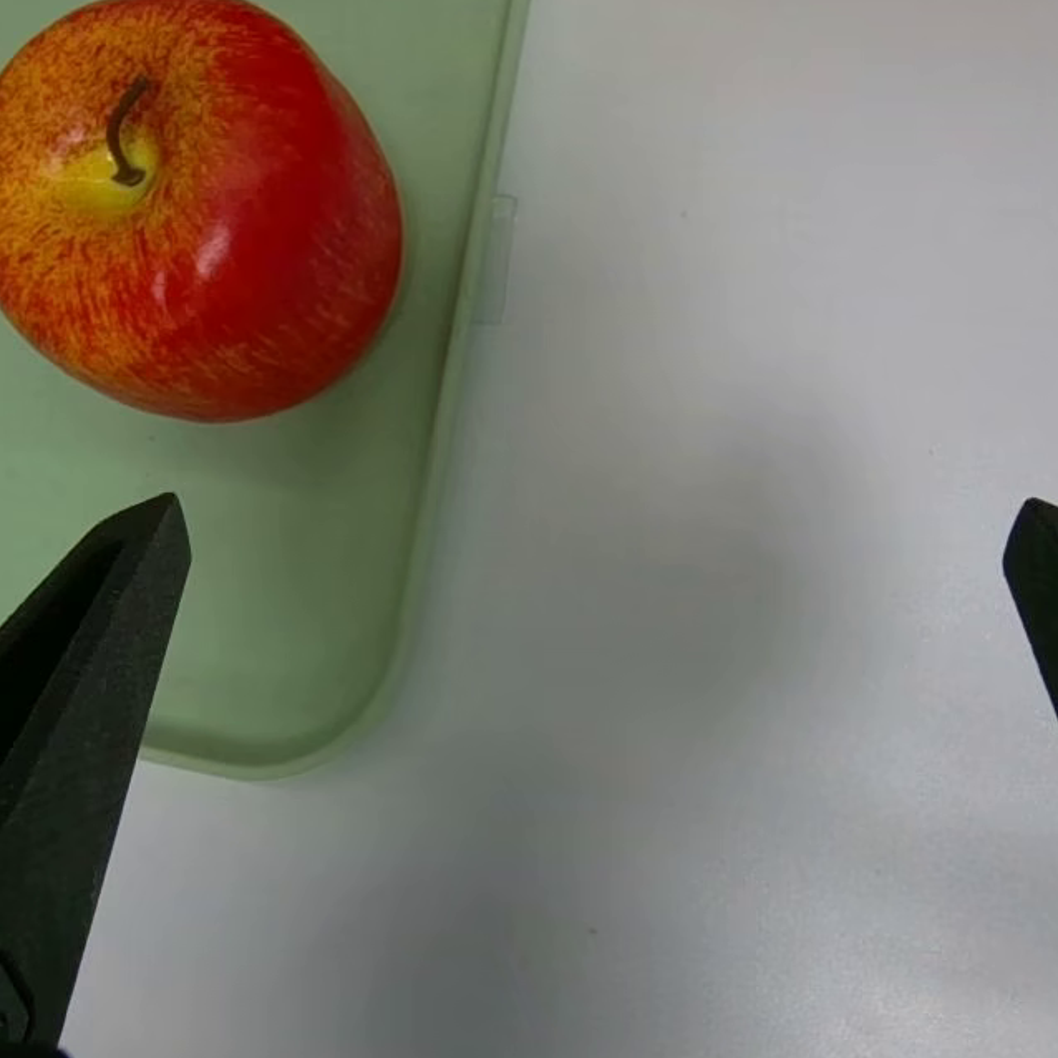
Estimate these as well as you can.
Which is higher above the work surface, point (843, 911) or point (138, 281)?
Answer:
point (138, 281)
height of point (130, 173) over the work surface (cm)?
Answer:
6.2
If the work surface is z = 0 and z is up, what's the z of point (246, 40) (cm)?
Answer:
7.0
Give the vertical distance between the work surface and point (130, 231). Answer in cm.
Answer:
7.0
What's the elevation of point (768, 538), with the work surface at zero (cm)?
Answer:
0.0
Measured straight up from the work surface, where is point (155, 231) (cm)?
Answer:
7.2
